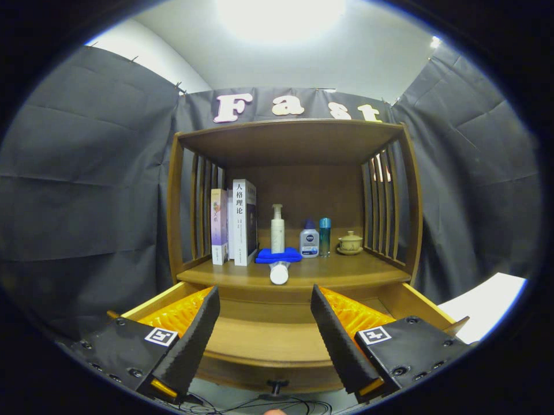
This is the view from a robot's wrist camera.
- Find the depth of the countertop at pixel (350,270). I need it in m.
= 0.407
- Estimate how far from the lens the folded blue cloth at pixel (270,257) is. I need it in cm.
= 50.6
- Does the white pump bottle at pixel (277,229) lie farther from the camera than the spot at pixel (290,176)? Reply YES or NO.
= NO
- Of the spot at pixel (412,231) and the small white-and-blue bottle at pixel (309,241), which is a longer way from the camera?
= small white-and-blue bottle at pixel (309,241)
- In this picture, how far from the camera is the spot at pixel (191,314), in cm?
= 9.3
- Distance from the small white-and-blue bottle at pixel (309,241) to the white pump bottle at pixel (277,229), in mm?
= 103
